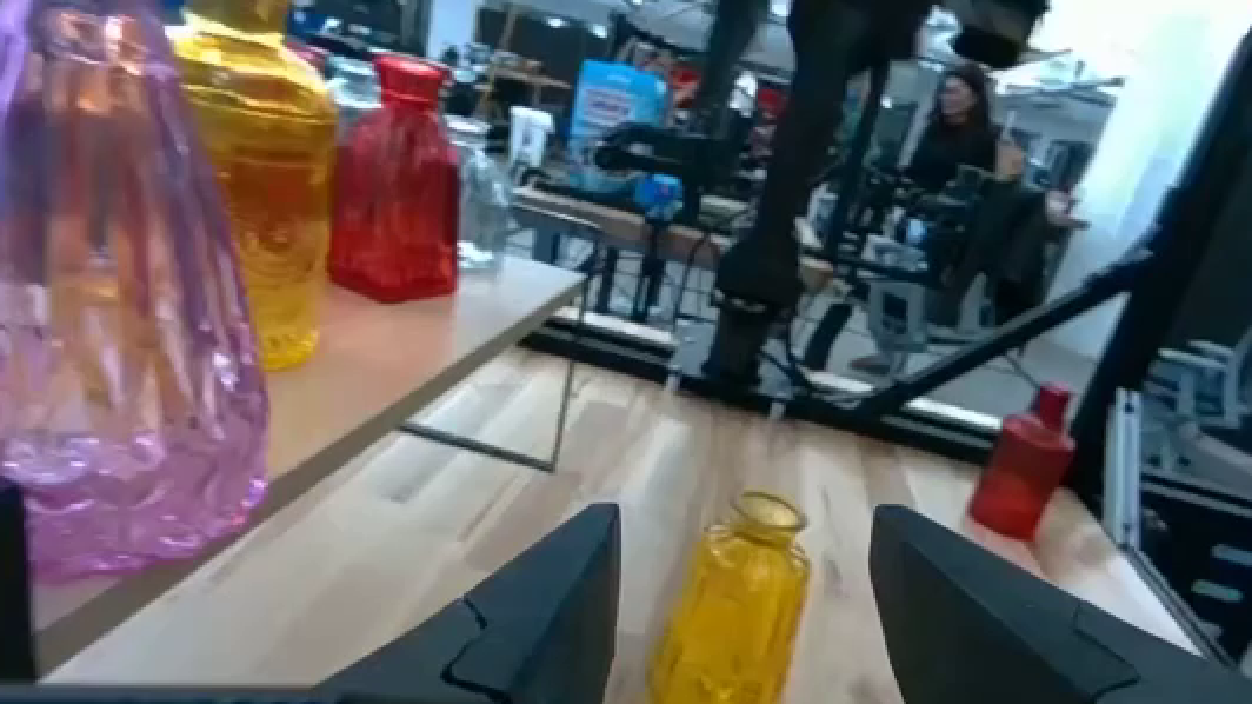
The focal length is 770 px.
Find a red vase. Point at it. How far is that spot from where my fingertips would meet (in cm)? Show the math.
Where the fingertips would meet: pixel (758, 539), depth ≈ 11.0 cm
Red vase: pixel (391, 262), depth ≈ 36.5 cm
Ahead = object depth − fingertip depth = 36.5 − 11.0 = 25.5 cm
Right of the fingertips ≈ -15.2 cm
Down from the fingertips ≈ -8.8 cm
Straight-line distance = √(ahead² + right² + down²) = √(25.5² + (-15.2)² + (-8.8)²) = 31.0 cm
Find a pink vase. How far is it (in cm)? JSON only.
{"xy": [100, 401], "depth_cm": 14.8}
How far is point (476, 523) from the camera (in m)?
0.474
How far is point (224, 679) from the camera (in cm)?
31.9
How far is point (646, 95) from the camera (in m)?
2.001
